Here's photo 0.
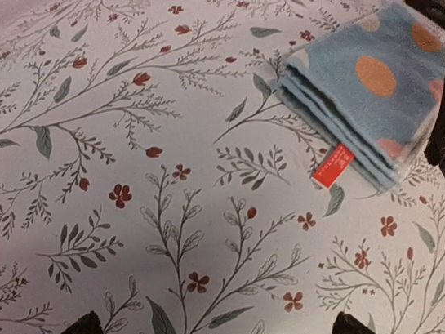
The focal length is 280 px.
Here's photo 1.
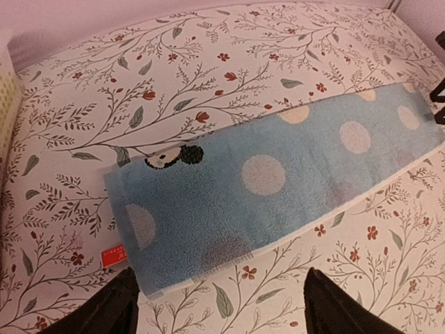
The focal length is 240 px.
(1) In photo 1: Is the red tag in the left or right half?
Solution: Left
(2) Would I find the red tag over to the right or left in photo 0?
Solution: Right
